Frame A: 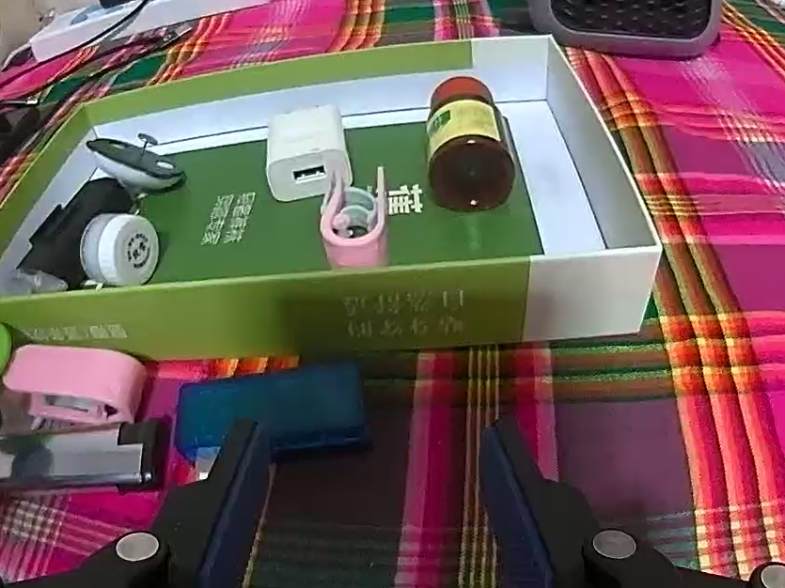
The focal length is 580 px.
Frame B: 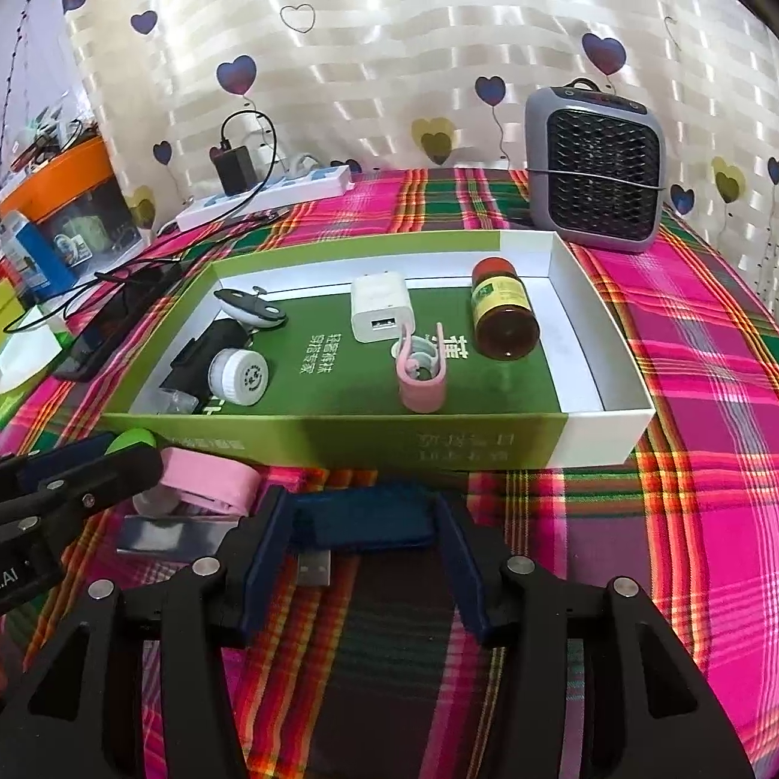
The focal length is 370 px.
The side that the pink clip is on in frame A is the left.
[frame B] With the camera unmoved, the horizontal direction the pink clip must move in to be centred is right.
